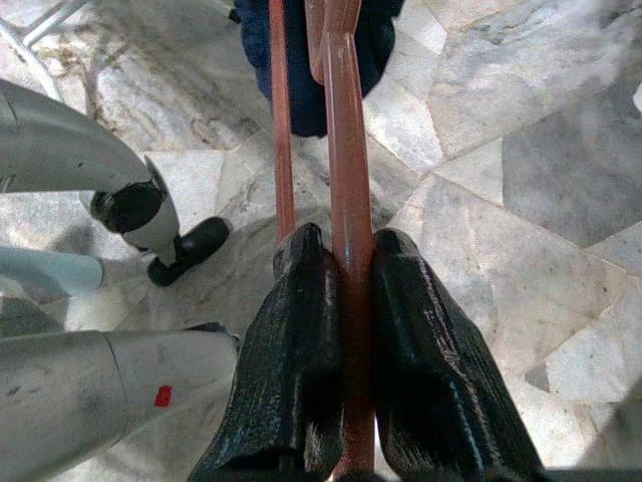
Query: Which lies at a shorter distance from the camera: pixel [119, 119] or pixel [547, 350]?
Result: pixel [547, 350]
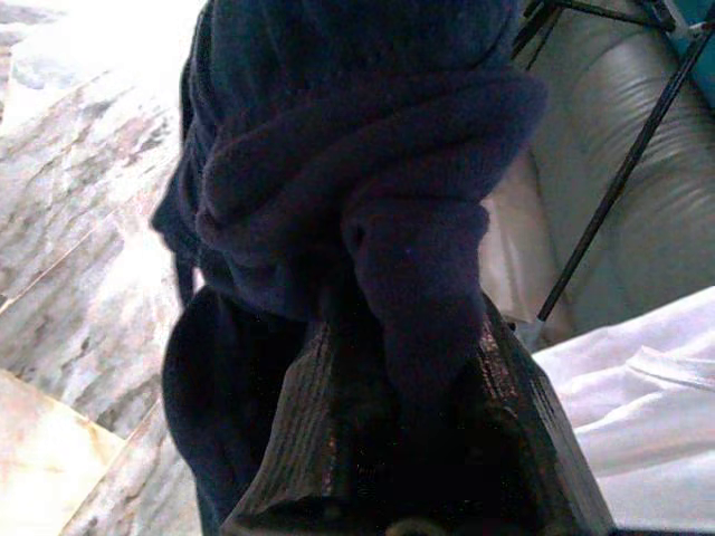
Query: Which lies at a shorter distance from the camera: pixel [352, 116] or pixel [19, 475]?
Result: pixel [352, 116]
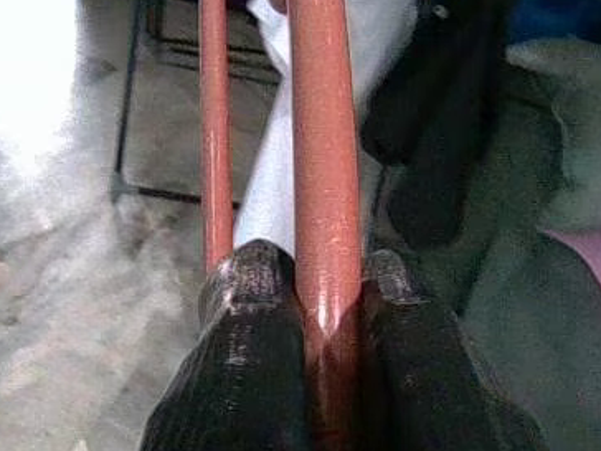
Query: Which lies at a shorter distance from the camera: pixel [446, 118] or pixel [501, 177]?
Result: pixel [446, 118]
